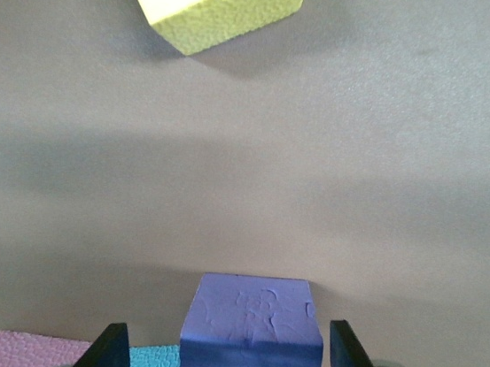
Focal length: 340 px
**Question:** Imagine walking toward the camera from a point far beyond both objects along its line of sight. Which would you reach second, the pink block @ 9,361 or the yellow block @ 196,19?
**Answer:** the yellow block

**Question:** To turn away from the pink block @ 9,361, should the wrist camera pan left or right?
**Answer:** right

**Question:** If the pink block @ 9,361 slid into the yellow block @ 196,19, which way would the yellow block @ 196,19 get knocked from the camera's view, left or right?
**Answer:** right

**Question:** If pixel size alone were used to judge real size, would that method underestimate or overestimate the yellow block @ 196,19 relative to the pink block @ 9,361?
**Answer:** overestimate

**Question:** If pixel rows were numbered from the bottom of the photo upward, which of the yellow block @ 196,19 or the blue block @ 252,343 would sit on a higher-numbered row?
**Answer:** the yellow block

